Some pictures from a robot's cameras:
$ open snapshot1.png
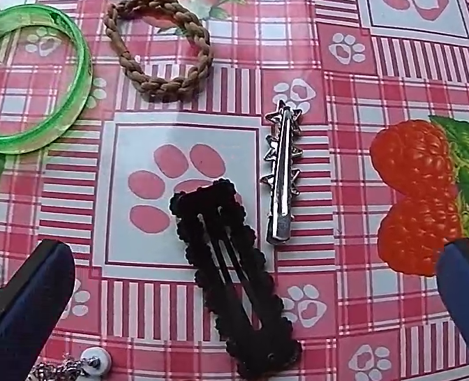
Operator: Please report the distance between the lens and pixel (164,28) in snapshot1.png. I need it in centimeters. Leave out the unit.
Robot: 19.8
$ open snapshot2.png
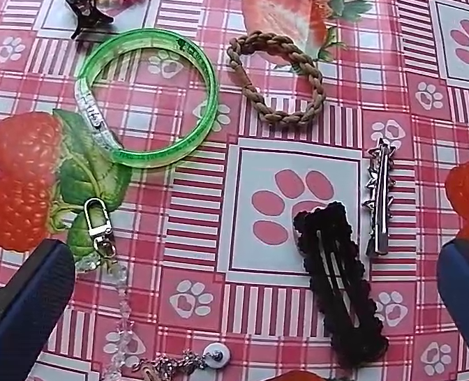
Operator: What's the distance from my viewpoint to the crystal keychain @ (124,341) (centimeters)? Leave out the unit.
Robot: 19.0
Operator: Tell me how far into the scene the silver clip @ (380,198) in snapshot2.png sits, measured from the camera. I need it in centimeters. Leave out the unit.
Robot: 21.0
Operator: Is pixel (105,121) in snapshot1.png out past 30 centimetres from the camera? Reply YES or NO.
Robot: NO
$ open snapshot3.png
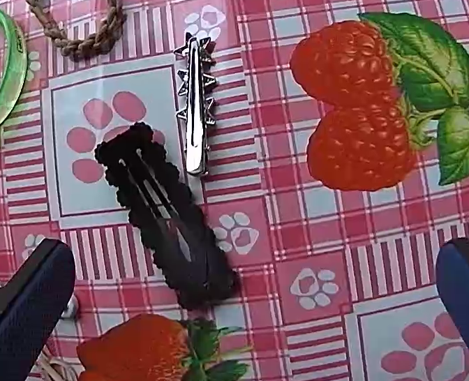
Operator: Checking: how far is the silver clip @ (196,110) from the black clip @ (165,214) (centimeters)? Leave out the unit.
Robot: 4.6
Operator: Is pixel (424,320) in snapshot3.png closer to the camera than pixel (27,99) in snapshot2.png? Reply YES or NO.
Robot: YES
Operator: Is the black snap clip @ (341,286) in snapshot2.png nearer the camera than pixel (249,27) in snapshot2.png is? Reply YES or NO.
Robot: YES
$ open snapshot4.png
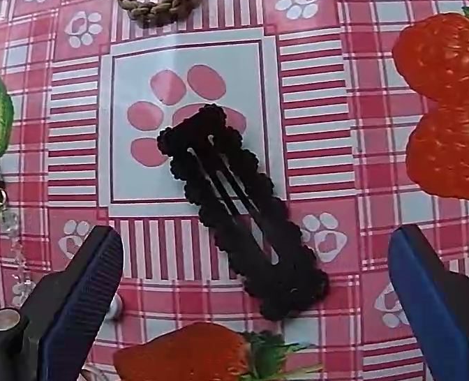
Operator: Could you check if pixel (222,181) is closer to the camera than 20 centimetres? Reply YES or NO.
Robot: YES
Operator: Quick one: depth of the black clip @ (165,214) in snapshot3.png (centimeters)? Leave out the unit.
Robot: 18.2
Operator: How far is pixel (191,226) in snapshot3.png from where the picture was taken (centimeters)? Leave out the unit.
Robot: 18.1
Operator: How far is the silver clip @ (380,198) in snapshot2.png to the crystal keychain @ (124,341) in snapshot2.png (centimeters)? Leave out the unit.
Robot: 14.3
